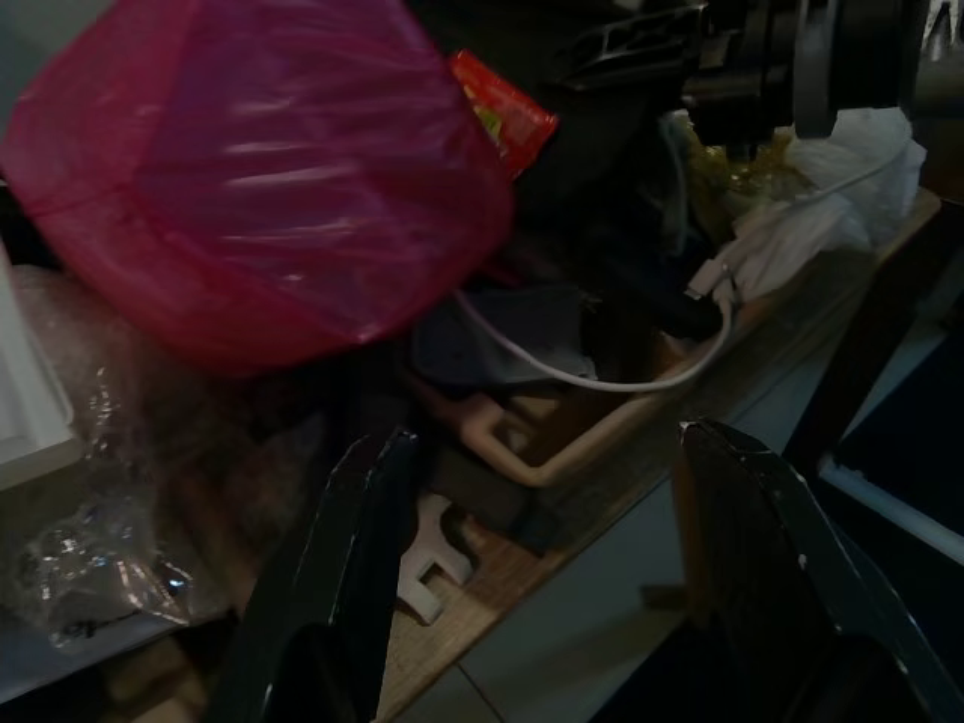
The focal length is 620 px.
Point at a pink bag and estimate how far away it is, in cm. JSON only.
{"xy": [256, 166], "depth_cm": 17.9}
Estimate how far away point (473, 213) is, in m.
0.225
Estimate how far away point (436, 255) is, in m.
0.216
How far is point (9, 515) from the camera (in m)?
0.180
